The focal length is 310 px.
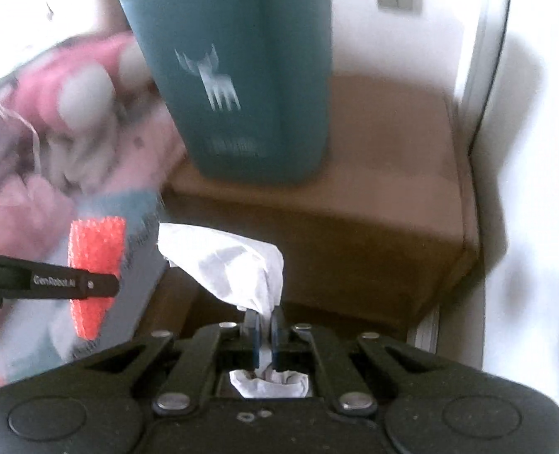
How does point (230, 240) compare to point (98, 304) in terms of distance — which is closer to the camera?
point (230, 240)

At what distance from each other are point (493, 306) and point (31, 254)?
0.682 metres

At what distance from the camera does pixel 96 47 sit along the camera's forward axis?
431 millimetres

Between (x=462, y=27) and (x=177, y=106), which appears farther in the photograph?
(x=462, y=27)

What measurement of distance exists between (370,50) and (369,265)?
1.466ft

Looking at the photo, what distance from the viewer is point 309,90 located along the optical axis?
0.295 metres

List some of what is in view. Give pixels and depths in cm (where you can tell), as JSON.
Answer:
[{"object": "crumpled white tissue", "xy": [231, 267], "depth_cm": 13.3}, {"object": "brown bedside cabinet", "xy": [376, 173], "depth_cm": 40.1}, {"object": "white wall", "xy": [542, 207]}, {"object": "teal bin", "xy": [248, 82], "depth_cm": 27.4}]

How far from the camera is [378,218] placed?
0.369 meters

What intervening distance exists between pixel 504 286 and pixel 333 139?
0.341m

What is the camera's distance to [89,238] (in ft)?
0.632

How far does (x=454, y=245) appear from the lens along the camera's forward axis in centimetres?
35.6

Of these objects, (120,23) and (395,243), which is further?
(120,23)

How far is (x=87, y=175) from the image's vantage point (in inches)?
15.94

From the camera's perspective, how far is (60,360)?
0.282m

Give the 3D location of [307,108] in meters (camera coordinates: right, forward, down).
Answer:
(0.031, 0.311, -0.131)

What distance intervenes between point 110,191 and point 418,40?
64.6 centimetres

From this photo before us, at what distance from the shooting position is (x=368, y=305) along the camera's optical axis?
593 millimetres

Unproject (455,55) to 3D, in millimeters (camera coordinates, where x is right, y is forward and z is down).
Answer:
(374, 477, -365)
